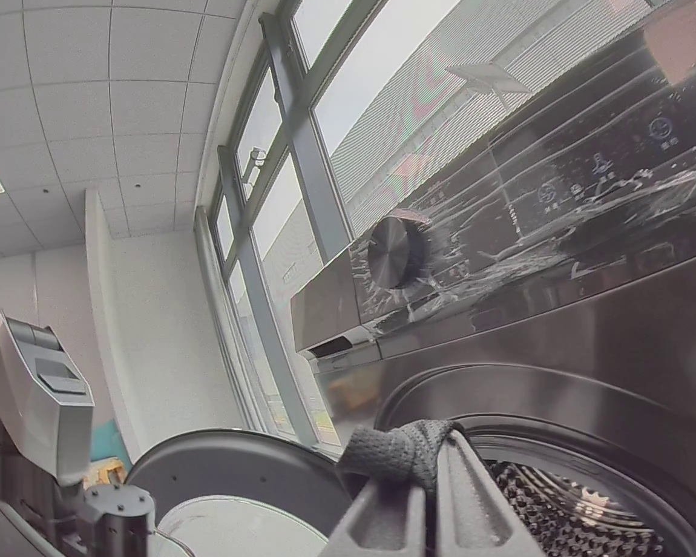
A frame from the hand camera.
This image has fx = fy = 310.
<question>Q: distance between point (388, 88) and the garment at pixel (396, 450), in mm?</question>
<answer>1352 millimeters</answer>
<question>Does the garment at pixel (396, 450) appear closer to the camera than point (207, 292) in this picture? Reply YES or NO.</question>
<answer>YES</answer>
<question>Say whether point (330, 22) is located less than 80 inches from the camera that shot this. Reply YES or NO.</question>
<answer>YES</answer>
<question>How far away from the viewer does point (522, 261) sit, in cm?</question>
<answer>16.6 centimeters</answer>
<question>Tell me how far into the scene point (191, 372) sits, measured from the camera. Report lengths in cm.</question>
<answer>328.7 centimeters</answer>
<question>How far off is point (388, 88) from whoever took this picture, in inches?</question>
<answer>45.0 inches</answer>
